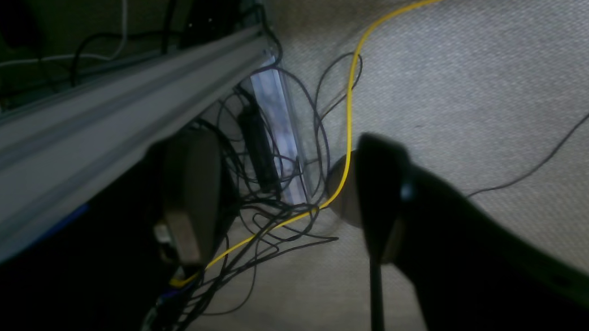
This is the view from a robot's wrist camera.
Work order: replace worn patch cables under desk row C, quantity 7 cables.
Prompt: If I'm looking through this camera, how far away is the grey carpeted floor at (459, 80) (cm)? Leave out the unit.
Response: 68.8

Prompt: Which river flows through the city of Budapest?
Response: The Danube

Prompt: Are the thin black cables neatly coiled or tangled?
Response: The thin black cables are tangled together in a loose mess.

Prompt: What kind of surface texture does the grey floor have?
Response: Woven, fabric-like texture

Prompt: Looking at this photo, is the spot at pixel (117, 43) or the spot at pixel (503, 101) farther from where the picture was taken?
Response: spot at pixel (117, 43)

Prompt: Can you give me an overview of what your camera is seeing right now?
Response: I'm looking down at a grey, carpet-like floor with a messy bunch of thin black cables and one yellow cable running across it. Two dark, blurry gripper fingers are close to the camera, and a long grey panel or beam runs diagonally along the left side.

Prompt: Give me the range from the camera to the spot at pixel (496, 66). Answer in cm. Leave out the unit.
Response: 66.4

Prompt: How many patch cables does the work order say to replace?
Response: The work order says to replace 7 cables.

